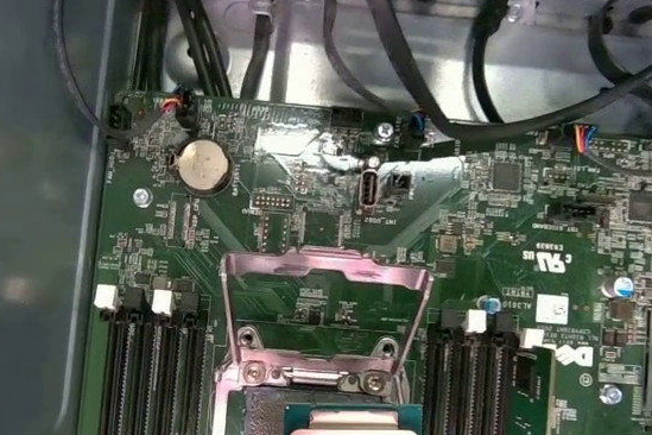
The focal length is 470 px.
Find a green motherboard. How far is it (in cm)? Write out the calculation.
Location: (525, 358)
Opposite edges: (90, 324), (650, 324)
Size in the image = 650 - 90 = 560 px
Actual size ≈ 22.6 cm
Depth = focal length × actual size / size in the image = 470 × 22.6 / 560 = 19.0 cm
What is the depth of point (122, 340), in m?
0.181
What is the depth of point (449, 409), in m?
0.185
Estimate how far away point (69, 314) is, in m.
0.175
